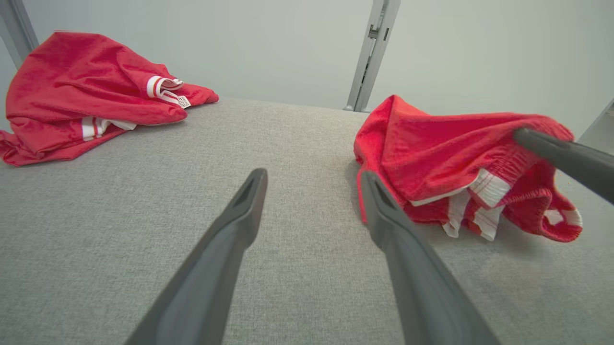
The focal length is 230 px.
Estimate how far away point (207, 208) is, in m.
0.225
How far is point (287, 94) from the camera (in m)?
0.800
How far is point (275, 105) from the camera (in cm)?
44.7
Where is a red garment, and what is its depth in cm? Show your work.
Pixel: (88, 90)
Endpoints: (76, 32), (113, 137)
Apparent size = √((113 − 76)² + (137 − 32)²) = 111 px
Real size ≈ 13.3 cm
Depth = focal length × real size / apparent size = 230 × 13.3 / 111 = 27.6 cm
